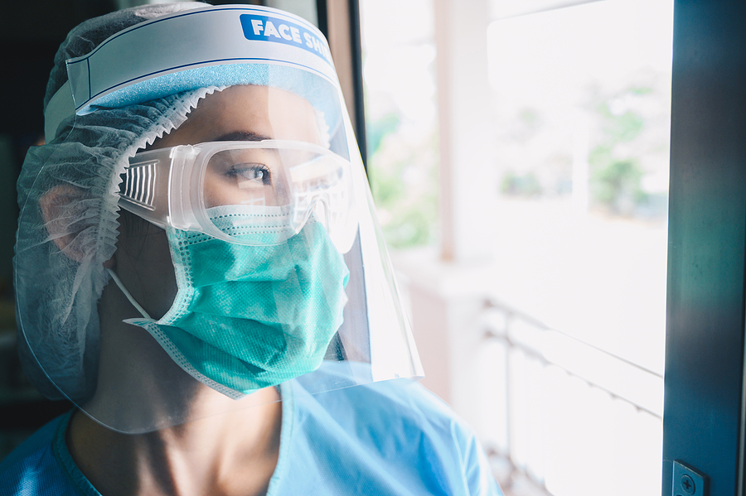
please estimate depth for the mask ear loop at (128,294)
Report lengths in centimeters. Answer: 37.5 centimeters.
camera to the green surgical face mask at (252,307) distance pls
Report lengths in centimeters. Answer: 36.0 centimeters.
